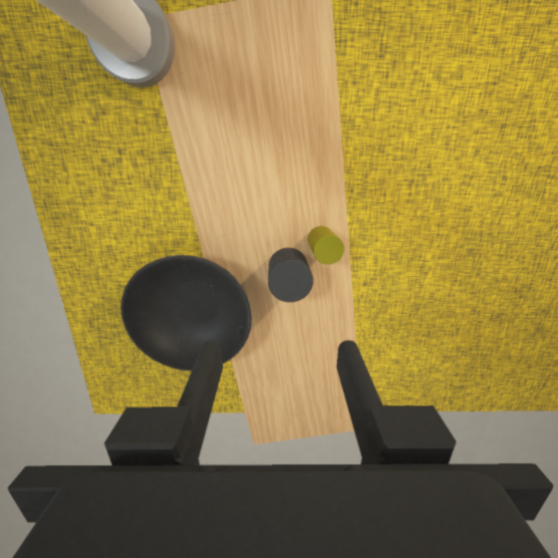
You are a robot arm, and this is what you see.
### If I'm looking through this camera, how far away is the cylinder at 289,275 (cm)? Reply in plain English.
It's roughly 34.9 centimetres from the lens.

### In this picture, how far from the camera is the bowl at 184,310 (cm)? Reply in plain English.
That's 43.1 centimetres.

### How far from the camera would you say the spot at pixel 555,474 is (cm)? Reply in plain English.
Approximately 167.5 centimetres.

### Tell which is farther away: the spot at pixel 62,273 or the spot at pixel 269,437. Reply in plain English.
I'd go with the spot at pixel 269,437.

